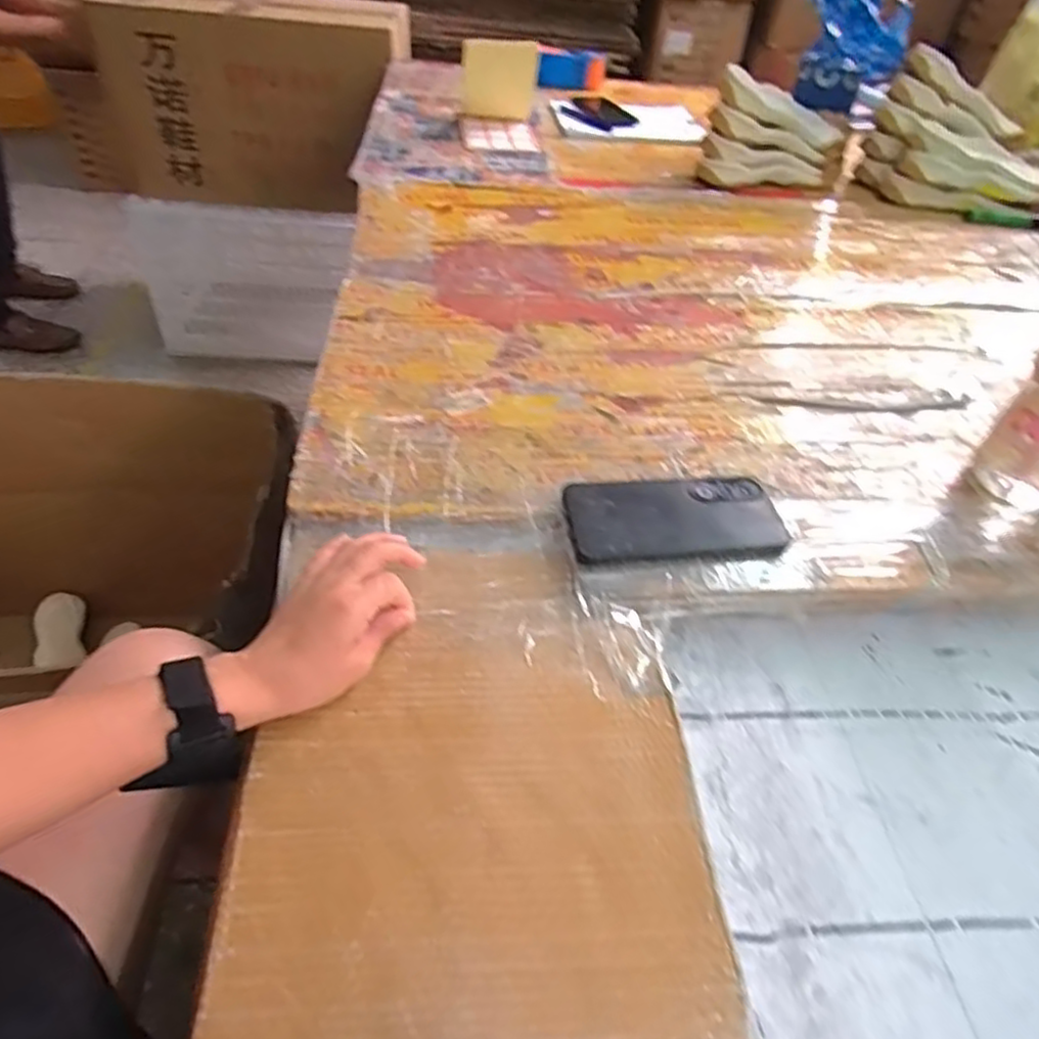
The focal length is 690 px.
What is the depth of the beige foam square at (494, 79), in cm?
113.8
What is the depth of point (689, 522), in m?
0.526
